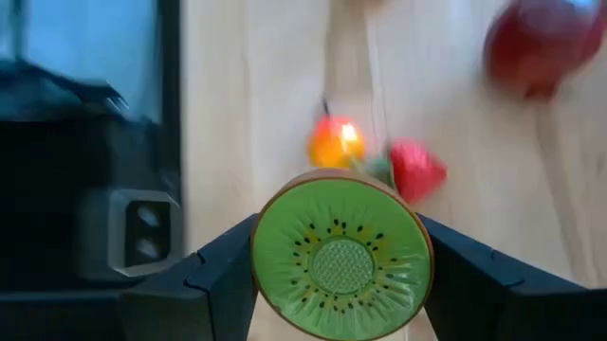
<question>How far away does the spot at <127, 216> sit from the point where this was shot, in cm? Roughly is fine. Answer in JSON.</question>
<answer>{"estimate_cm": 17}</answer>
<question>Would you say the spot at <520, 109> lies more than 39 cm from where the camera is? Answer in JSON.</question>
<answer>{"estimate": false}</answer>
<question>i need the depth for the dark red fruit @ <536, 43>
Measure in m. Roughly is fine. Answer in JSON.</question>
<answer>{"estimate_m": 0.13}</answer>
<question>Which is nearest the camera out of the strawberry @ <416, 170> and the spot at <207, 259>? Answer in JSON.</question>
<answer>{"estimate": "spot at <207, 259>"}</answer>
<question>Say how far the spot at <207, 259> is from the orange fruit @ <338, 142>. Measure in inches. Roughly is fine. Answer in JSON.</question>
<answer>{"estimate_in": 4}</answer>
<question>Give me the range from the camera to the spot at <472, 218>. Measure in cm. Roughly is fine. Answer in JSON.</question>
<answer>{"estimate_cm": 17}</answer>
